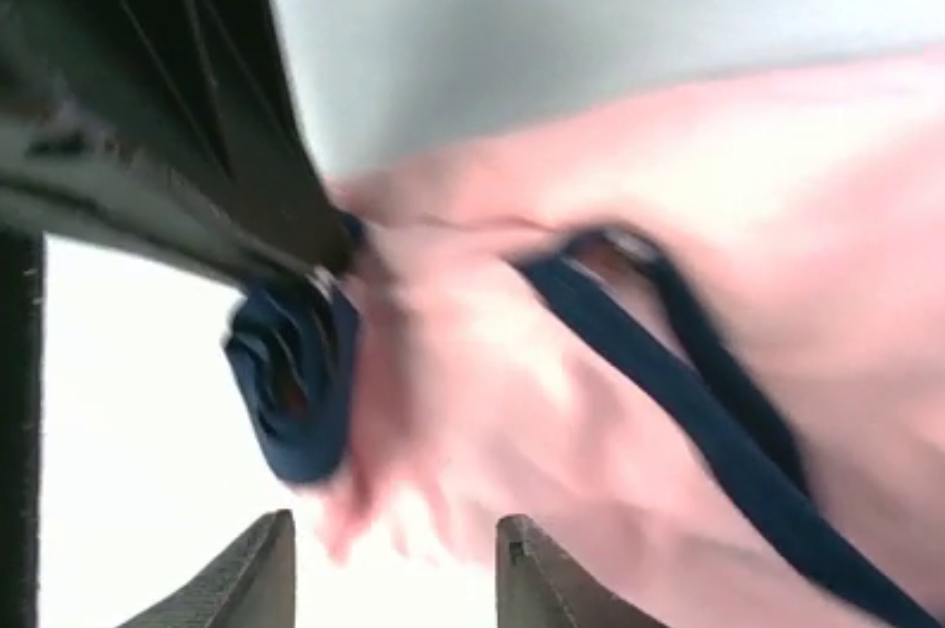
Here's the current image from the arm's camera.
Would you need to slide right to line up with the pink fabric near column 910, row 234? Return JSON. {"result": true}
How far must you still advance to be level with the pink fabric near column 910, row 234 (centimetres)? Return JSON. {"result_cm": 3.6}
